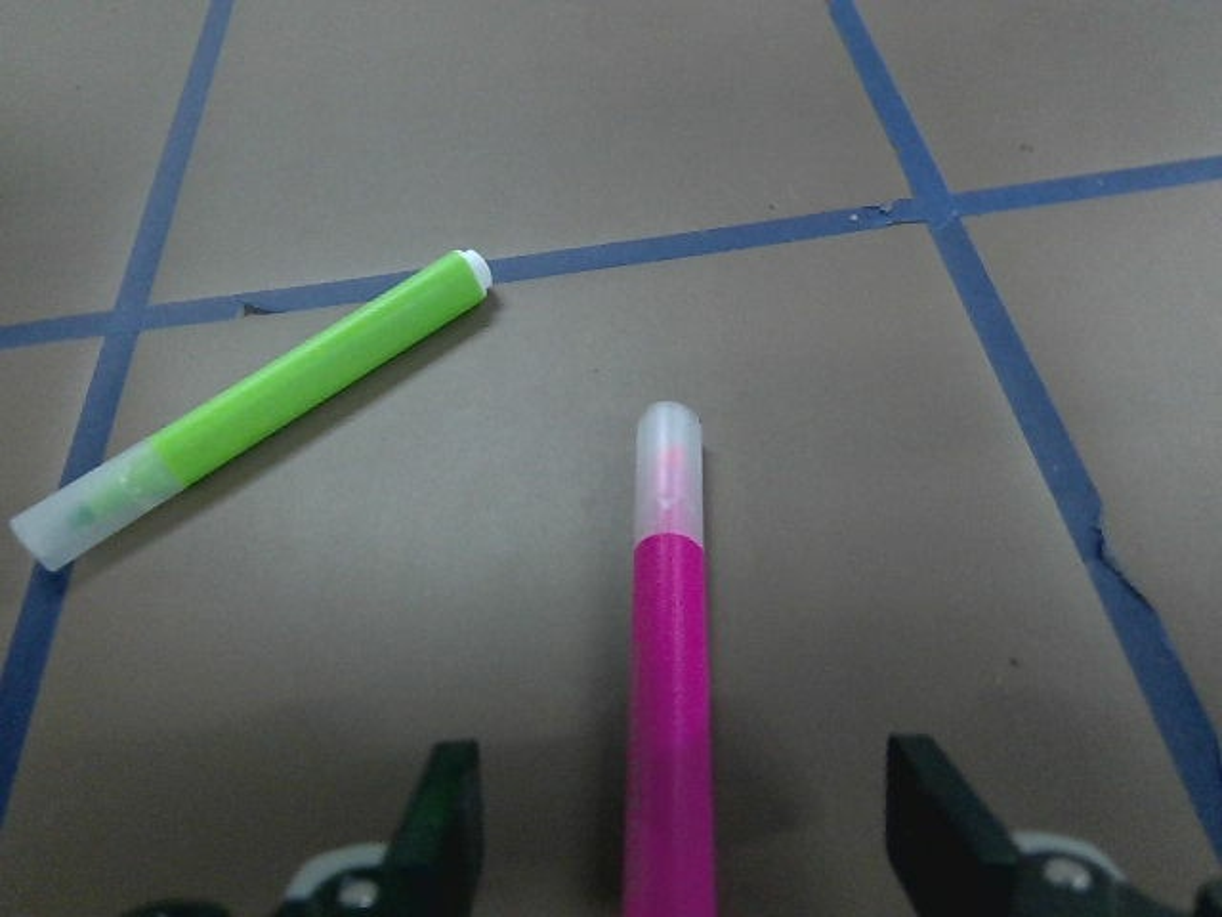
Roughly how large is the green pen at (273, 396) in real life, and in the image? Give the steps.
Real size ≈ 13.2 cm
Edges: (28, 547), (487, 265)
Size in the image = √((487 - 28)² + (547 - 265)²) = 539 px
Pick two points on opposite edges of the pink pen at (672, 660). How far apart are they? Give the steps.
Real size ≈ 1.5 cm
Edges: (632, 660), (707, 660)
Size in the image = 707 - 632 = 75 px
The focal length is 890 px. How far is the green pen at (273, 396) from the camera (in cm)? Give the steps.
Distance = focal length × real size / size in the image = 890 × 13.2 / 539 = 21.8 cm
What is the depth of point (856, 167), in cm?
27.1
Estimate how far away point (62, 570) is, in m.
0.216
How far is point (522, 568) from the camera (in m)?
0.204
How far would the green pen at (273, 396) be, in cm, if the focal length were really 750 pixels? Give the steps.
Distance = focal length × real size / size in the image = 750 × 13.2 / 539 = 18.4 cm
